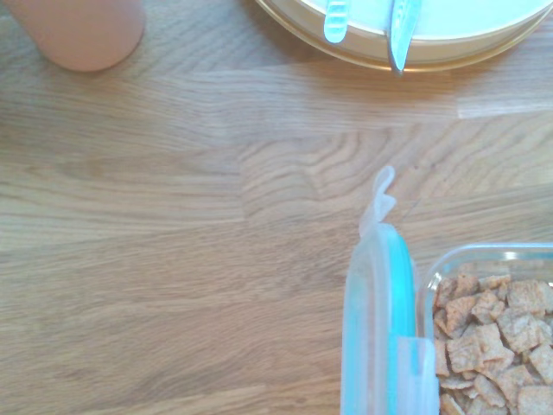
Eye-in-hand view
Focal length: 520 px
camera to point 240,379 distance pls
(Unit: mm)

approximately 314 millimeters

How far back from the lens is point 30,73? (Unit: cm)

approximately 33.4 centimeters

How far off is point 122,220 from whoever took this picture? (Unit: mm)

approximately 324 millimeters

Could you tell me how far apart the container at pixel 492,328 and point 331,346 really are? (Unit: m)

approximately 0.095 meters

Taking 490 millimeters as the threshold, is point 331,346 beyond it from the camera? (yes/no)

no

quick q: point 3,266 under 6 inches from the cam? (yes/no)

no

